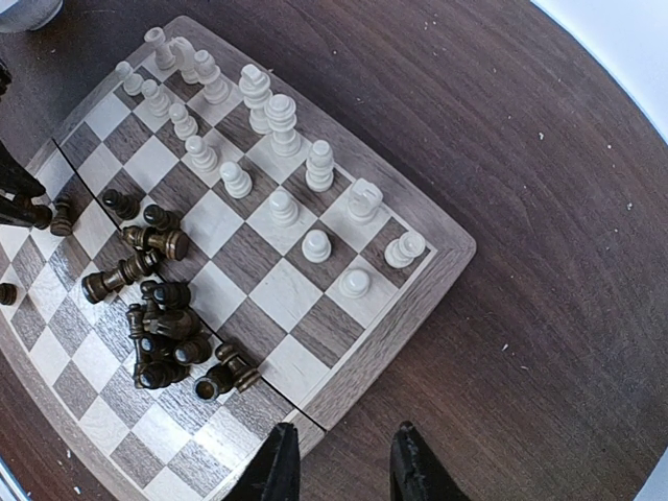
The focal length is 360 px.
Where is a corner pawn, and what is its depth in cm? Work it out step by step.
Pixel: (284, 208)
Endpoints: (283, 191), (283, 227)
Apparent span = 227 - 191 = 36 px
Real span ≈ 2.0 cm
Depth = focal length · real span / apparent span = 360 · 2.0 / 36 = 20.0 cm
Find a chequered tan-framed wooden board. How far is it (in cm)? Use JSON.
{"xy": [161, 444], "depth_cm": 17.2}
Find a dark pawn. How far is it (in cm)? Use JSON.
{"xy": [161, 218], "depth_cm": 17.3}
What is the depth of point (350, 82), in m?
0.248
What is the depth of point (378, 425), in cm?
20.7
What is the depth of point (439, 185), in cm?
23.7
